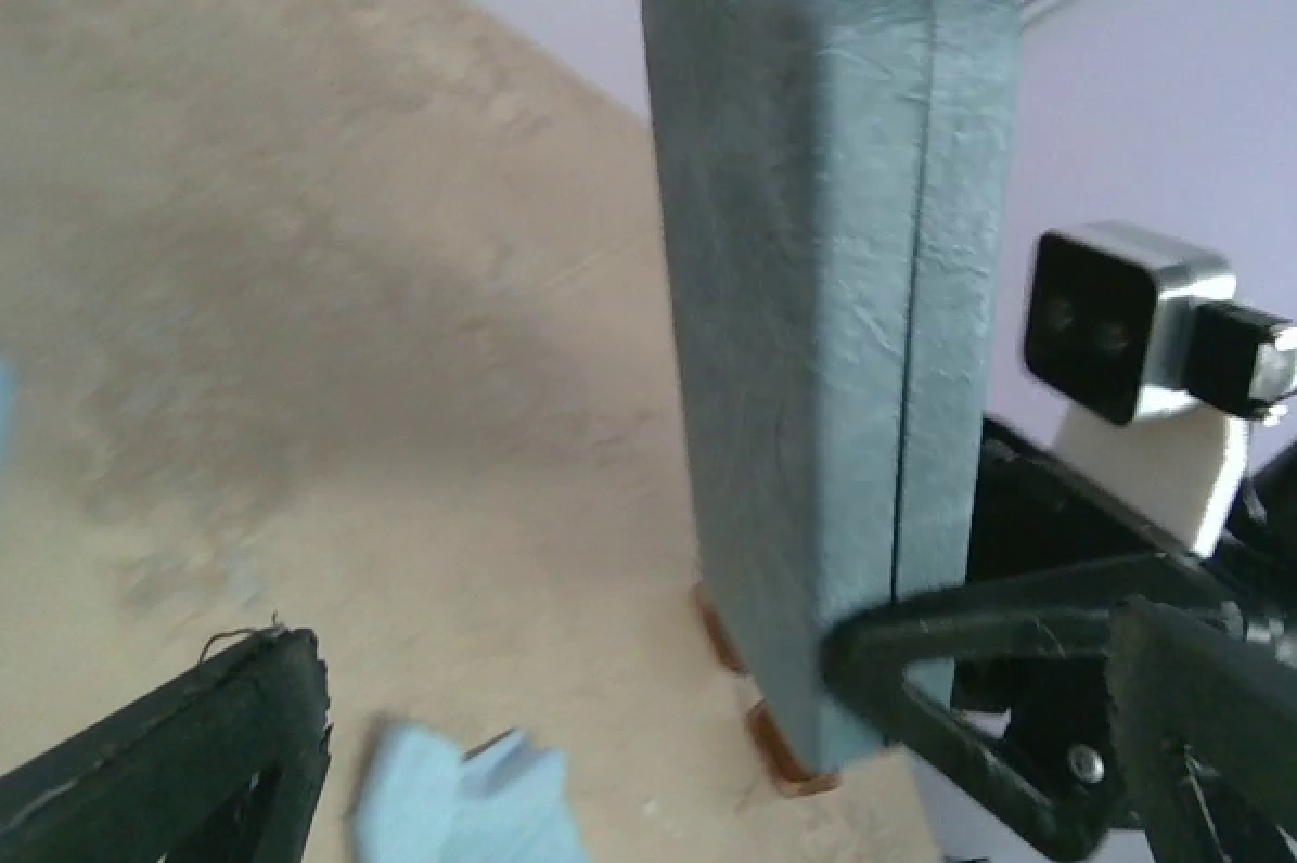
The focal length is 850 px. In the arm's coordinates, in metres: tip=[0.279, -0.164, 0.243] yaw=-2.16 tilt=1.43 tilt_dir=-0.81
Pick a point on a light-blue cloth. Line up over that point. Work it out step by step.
Light-blue cloth: pixel (441, 814)
Spot straight below the gripper: below the picture
Gap right in the picture: about 0.145 m
Gap up in the picture: about 0.076 m
Picture right, in the arm's axes = (cos(yaw), sin(yaw)) = (cos(-2.16), sin(-2.16)) = (-0.556, -0.831)
Picture up, in the arm's axes = (-sin(yaw), cos(yaw)) = (0.831, -0.556)
Move = gap right * picture right + gap up * picture up = 0.145 * (-0.556, -0.831) + 0.076 * (0.831, -0.556) = (-0.017, -0.163) m
New position = tip + move = (0.279, -0.164) + (-0.017, -0.163) = (0.262, -0.327) m
Distance to move = sqrt((-0.017)^2 + (-0.163)^2) = 0.164 m
Already lined up (within 0.02 m)? 0.164 >= 0.02, so no
